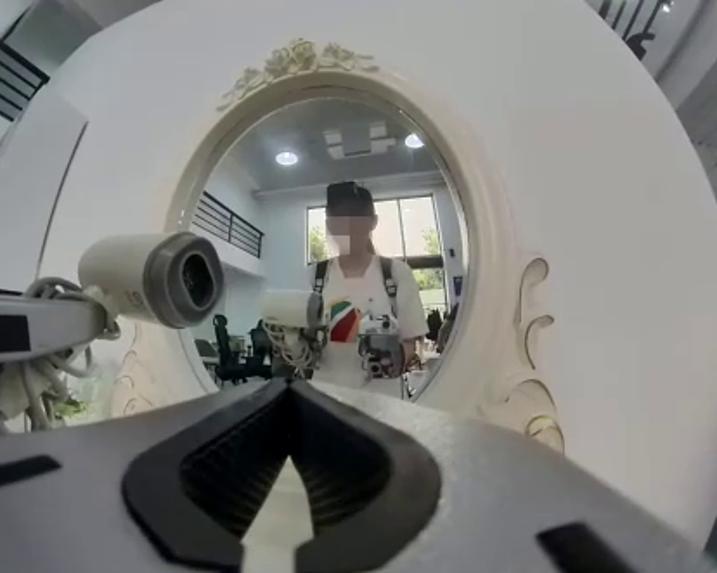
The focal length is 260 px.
distance from the spot at column 66, row 156 to the hair dryer at column 148, row 276 is roughly 1.148 m
The spot at column 161, row 151 lies at roughly 0.431 m from the camera.
The estimated depth of the hair dryer at column 148, row 276 from the camera is 0.129 m.
